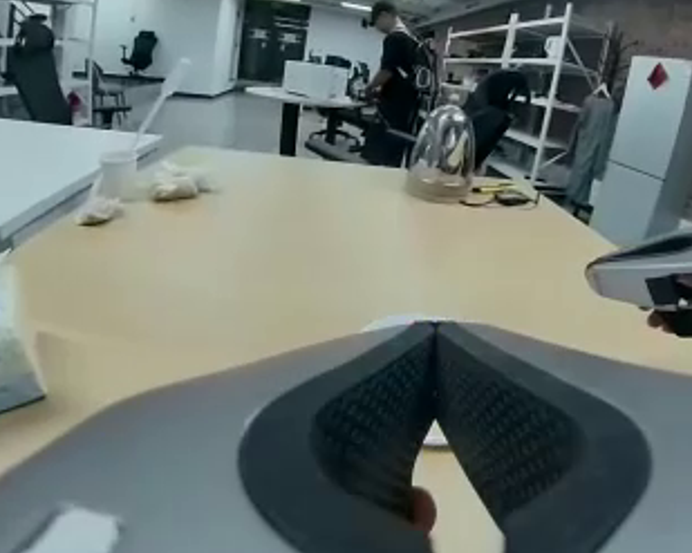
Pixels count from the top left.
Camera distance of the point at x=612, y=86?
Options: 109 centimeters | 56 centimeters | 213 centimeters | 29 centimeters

213 centimeters

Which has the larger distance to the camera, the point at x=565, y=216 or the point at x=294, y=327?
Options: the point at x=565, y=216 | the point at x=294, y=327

the point at x=565, y=216

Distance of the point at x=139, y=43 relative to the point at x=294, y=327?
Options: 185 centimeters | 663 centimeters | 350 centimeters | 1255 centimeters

663 centimeters

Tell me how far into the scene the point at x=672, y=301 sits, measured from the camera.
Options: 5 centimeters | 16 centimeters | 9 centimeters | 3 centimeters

16 centimeters

